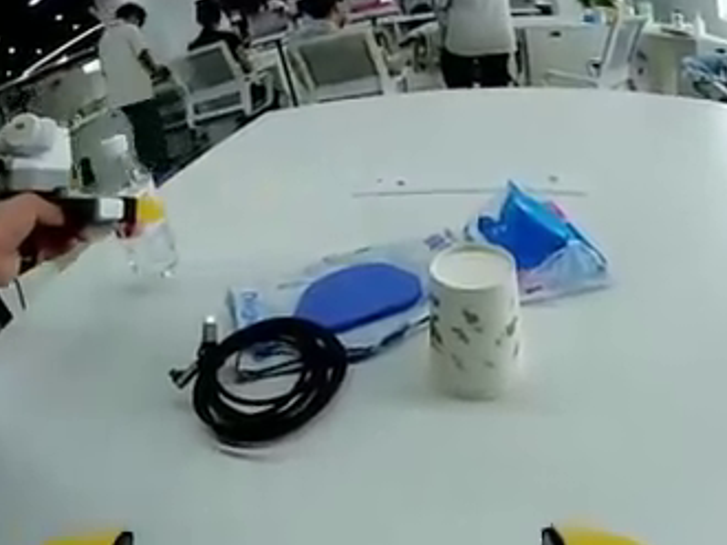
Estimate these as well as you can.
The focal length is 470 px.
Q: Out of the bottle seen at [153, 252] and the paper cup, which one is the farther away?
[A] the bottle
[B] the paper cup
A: [A] the bottle
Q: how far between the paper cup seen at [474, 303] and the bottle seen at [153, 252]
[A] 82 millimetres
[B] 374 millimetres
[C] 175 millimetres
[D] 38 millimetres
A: [B] 374 millimetres
